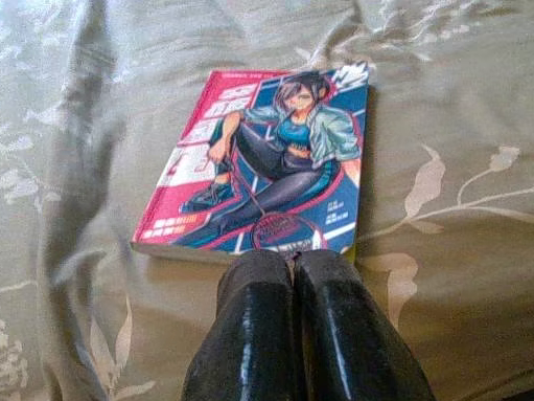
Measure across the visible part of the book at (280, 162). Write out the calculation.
True size ≈ 13.6 cm
Edges: (164, 168), (361, 158)
Apparent size = √((361 − 164)² + (168 − 158)²) = 197 px
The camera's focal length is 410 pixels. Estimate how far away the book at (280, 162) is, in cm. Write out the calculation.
Distance = focal length × true size ÷ apparent size = 410 × 13.6 ÷ 197 = 28.3 cm
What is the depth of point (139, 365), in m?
0.239
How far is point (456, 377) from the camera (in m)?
0.286
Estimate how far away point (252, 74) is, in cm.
35.4
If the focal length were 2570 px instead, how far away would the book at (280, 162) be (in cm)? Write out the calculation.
Distance = focal length × true size ÷ apparent size = 2570 × 13.6 ÷ 197 = 177.4 cm
